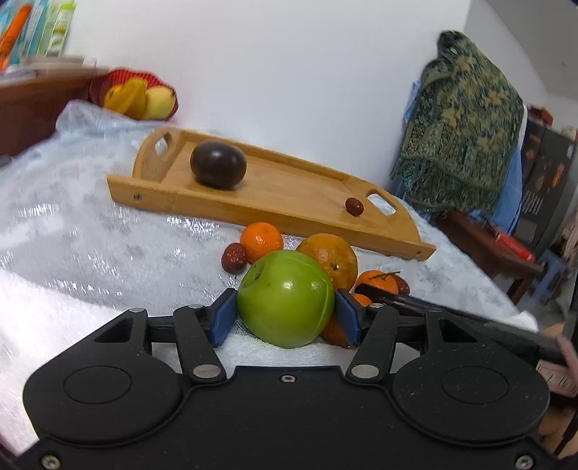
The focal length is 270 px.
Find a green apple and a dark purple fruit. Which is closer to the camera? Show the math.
Green apple: pixel (285, 297), depth ~ 13.2 cm
Dark purple fruit: pixel (217, 163), depth ~ 27.6 cm
Compare the depths: 13.2 < 27.6
Closer: green apple
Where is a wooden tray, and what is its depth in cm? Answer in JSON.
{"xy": [300, 196], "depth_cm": 36.3}
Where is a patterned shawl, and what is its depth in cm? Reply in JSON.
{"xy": [460, 139], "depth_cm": 77.2}
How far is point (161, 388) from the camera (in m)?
0.050
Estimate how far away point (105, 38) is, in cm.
47.8
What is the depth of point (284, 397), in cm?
5.2
